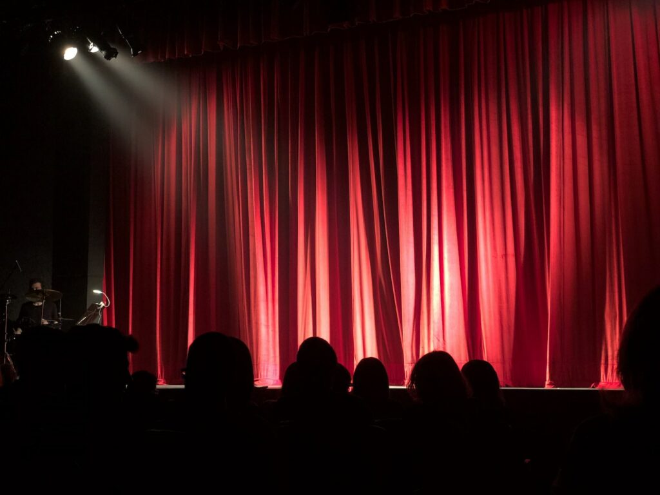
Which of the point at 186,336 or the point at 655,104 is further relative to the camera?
the point at 186,336

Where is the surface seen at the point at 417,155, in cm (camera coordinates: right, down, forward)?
(95, -100, 663)

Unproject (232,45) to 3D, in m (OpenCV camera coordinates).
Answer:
(-1.10, -2.30, 6.95)

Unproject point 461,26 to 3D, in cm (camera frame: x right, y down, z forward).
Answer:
(141, -236, 652)

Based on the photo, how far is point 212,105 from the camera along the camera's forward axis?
7438mm

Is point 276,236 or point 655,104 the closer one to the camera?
point 655,104

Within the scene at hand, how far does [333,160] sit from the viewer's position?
6.92 metres

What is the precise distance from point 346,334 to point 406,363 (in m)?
0.74

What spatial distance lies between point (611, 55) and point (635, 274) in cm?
213

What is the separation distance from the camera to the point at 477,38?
6477 mm

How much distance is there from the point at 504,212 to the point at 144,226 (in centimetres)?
427

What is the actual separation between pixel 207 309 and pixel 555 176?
4053 mm

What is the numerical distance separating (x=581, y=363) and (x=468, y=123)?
266 centimetres

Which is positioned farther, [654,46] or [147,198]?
[147,198]

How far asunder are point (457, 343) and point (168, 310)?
3401mm

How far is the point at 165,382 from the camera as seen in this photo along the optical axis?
23.3 feet

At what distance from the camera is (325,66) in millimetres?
7074

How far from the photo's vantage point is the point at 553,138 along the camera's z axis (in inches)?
237

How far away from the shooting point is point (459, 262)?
20.7 ft

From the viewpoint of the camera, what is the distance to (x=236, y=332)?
692 centimetres

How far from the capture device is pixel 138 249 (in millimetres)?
7473
